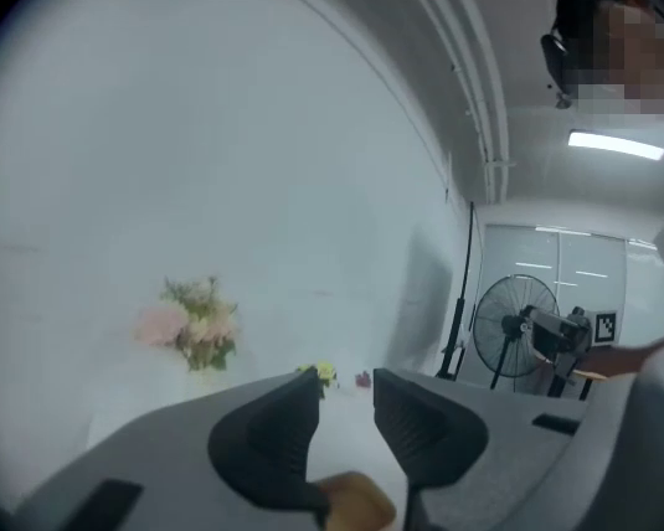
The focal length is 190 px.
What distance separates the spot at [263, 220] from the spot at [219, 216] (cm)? That's roughly 10.1 centimeters.
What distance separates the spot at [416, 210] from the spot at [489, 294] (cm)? That's roughly 83.6 centimeters.
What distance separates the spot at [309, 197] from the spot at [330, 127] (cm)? That's roughly 26.3 centimeters.
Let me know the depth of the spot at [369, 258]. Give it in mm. Maybe 725 millimeters.
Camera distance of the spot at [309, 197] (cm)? Its depth is about 51.0 centimeters.
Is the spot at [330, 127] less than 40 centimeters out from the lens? no
